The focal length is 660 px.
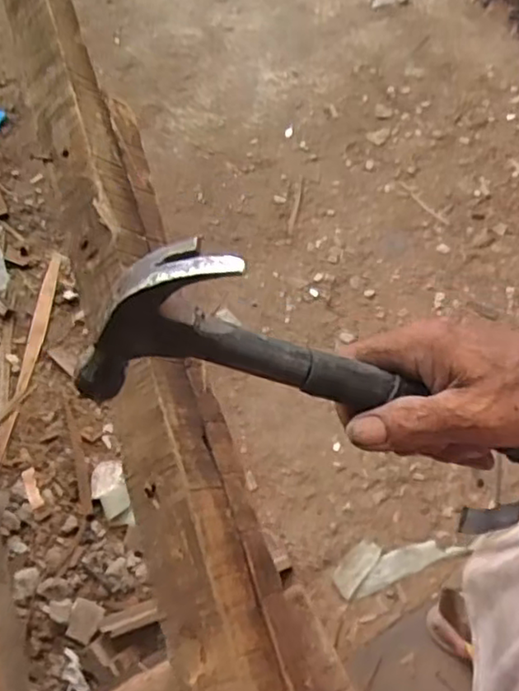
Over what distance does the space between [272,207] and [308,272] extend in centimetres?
20.4

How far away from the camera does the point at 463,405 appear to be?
337mm

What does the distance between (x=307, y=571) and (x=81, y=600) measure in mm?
436

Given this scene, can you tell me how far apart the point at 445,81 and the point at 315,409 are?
0.904 m

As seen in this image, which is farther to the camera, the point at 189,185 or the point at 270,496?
the point at 189,185

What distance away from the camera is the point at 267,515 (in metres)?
1.308

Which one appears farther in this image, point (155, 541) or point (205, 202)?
point (205, 202)

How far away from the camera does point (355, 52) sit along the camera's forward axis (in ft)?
5.697

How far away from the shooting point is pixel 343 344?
4.809ft

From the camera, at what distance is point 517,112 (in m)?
1.575

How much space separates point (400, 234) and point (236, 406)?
552 millimetres

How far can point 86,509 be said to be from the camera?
1.349m

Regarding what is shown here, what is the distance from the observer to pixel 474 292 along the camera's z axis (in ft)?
4.804

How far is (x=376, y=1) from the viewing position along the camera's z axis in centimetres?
179.7

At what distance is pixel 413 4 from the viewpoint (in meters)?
1.752

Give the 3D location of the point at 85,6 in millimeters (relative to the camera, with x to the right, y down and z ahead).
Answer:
(-497, -970, 1863)

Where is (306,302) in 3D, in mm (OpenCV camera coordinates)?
(105, -98, 1491)

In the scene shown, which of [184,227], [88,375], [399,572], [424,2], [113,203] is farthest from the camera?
[424,2]

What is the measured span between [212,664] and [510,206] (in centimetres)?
137.5

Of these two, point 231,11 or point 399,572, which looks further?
point 231,11

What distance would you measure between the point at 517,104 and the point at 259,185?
25.58 inches

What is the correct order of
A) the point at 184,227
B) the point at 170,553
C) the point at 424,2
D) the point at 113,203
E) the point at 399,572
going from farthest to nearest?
the point at 424,2 → the point at 184,227 → the point at 399,572 → the point at 113,203 → the point at 170,553

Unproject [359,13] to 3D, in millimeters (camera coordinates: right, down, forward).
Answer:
(275, -916, 1802)
